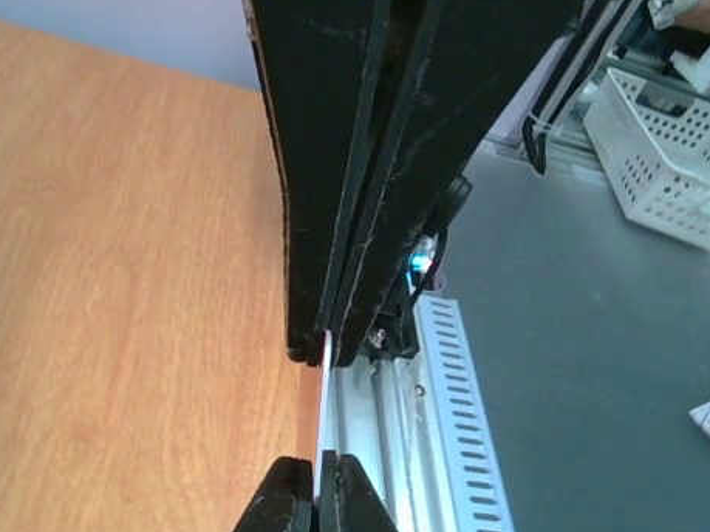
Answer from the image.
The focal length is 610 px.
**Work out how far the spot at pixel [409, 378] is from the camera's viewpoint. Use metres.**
0.453 metres

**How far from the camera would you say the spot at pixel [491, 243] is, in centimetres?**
62.1 centimetres

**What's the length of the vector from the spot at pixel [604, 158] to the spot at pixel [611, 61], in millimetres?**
392 millimetres

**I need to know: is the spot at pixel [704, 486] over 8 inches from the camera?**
yes

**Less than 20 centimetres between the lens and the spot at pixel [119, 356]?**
no

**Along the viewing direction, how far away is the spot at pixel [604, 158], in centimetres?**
84.7 centimetres

